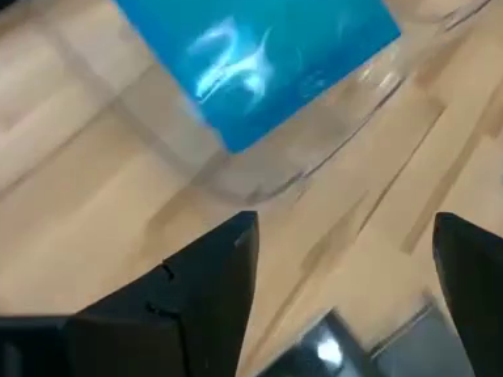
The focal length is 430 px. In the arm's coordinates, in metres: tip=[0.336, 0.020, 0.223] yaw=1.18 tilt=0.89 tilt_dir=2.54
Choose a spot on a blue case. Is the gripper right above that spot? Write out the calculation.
Blue case: pixel (229, 24)
Going straight down, the gripper lands at: (244, 339)
Offset right in the image: about -0.037 m
Offset up in the image: about 0.169 m
Image right, in the arm's axes = (cos(yaw), sin(yaw)) = (cos(1.18), sin(1.18)) = (0.381, 0.925)
Image up, in the arm's axes = (-sin(yaw), cos(yaw)) = (-0.925, 0.381)
Move = offset right * image right + offset up * image up = -0.037 * (0.381, 0.925) + 0.169 * (-0.925, 0.381) = (-0.170, 0.030) m
New position = tip + move = (0.336, 0.020) + (-0.170, 0.030) = (0.166, 0.050) m
Length of the move = sqrt((-0.170)^2 + 0.030^2) = 0.173 m
Lined up (within 0.02 m)? 0.173 >= 0.02, so no
